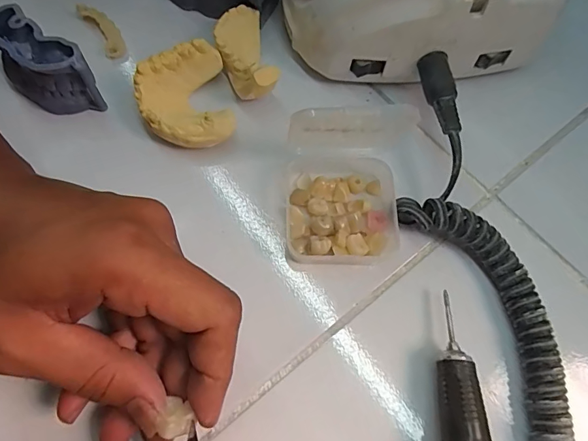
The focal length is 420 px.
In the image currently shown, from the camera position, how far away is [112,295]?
151 millimetres

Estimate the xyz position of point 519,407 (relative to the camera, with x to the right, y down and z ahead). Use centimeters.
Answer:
(10.0, 8.2, 21.2)

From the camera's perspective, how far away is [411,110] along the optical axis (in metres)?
0.25

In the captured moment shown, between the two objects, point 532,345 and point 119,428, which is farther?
point 532,345

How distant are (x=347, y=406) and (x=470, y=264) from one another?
95 mm

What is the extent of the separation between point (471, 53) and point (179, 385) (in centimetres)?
22.7

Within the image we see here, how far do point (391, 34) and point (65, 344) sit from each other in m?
0.21

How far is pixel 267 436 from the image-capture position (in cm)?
20.4

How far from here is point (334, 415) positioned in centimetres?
20.8

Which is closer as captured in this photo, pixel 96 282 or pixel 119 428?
pixel 96 282

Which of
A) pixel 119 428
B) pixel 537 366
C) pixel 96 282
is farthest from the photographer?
pixel 537 366

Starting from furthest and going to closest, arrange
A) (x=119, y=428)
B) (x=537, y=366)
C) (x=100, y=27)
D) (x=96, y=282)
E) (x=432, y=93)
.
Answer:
(x=100, y=27), (x=432, y=93), (x=537, y=366), (x=119, y=428), (x=96, y=282)

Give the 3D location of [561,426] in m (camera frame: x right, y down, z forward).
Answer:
(0.109, 0.083, 0.197)

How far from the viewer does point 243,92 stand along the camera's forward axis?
0.23 metres

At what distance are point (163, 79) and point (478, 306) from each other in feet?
0.69

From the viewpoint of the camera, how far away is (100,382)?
0.545 ft

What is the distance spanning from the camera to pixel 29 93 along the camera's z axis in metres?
0.23

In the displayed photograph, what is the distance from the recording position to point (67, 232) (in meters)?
0.15

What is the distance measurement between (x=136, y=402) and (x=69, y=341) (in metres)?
0.04

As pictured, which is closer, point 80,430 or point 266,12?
point 80,430

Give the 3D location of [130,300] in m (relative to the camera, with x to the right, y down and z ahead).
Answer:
(-0.061, 0.029, 0.153)

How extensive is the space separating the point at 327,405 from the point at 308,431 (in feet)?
0.05

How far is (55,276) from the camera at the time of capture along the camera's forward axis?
14.6 centimetres
